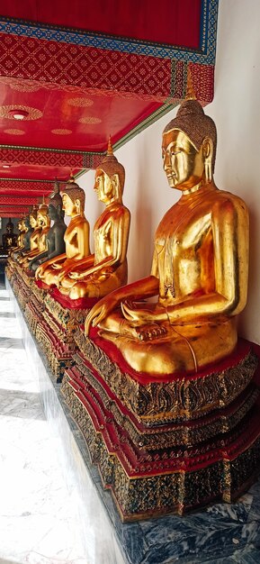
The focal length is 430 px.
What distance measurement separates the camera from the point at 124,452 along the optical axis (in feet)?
4.34

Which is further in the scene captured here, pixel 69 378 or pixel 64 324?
pixel 64 324

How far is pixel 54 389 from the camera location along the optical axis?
2420 millimetres

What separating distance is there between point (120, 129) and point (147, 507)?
2.89 m

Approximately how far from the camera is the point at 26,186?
22.5 ft

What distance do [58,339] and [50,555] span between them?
1.42m

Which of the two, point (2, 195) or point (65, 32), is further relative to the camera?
point (2, 195)

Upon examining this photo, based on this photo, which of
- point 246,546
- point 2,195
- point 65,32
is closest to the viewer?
point 246,546

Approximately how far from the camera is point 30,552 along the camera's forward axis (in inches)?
61.7

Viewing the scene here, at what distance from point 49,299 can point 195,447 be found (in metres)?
1.98

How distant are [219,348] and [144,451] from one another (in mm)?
411

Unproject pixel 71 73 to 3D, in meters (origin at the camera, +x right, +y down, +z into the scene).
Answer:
(-0.24, -0.87, 1.80)

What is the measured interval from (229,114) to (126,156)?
1747mm

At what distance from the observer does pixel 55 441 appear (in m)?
2.34

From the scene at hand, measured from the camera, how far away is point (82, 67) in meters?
1.80

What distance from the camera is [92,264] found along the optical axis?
3277 millimetres

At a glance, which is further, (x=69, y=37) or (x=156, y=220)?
(x=156, y=220)

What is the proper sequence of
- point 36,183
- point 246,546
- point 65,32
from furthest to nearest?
point 36,183
point 65,32
point 246,546

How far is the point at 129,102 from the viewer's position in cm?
275

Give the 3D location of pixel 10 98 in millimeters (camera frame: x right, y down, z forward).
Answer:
(-809, -1238, 2916)

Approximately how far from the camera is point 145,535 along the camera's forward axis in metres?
1.17

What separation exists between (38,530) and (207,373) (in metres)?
0.97

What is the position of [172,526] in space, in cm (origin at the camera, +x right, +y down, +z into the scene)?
(12, 68, 120)
